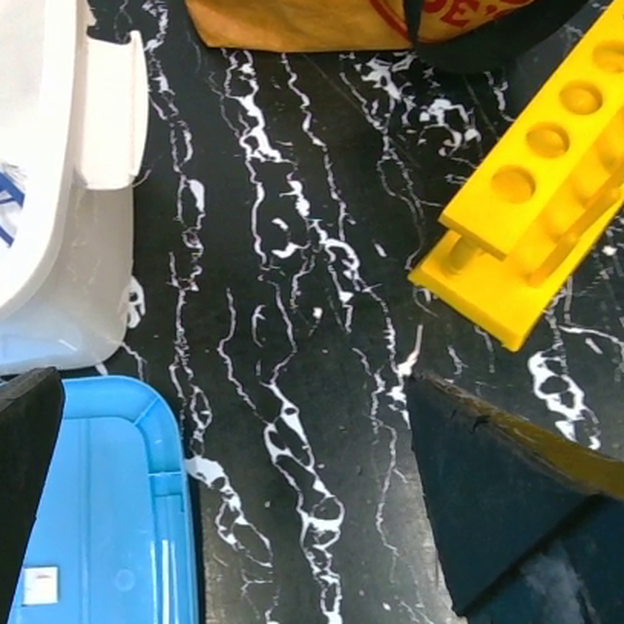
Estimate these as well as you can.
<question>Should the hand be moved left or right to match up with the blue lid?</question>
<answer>left</answer>
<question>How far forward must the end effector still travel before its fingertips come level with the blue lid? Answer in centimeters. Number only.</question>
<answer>1.1</answer>
